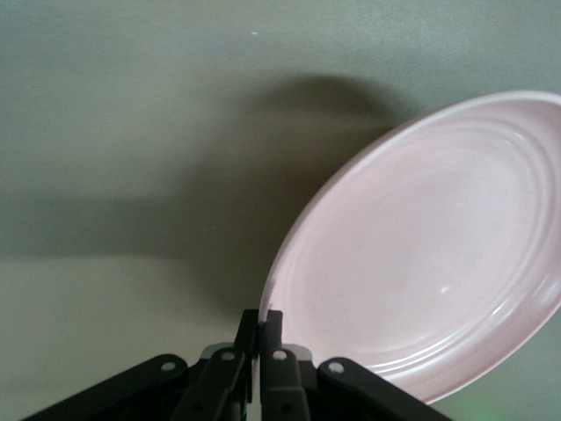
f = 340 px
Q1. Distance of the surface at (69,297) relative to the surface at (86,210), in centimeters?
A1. 6.9 centimeters.

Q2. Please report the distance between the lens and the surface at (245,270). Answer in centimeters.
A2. 24.6 centimeters.

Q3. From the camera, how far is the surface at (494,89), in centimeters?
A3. 22.0 centimeters.

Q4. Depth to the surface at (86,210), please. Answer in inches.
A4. 8.1 inches.

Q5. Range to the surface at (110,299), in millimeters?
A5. 236 millimeters.

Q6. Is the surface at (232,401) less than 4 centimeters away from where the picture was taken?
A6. No.

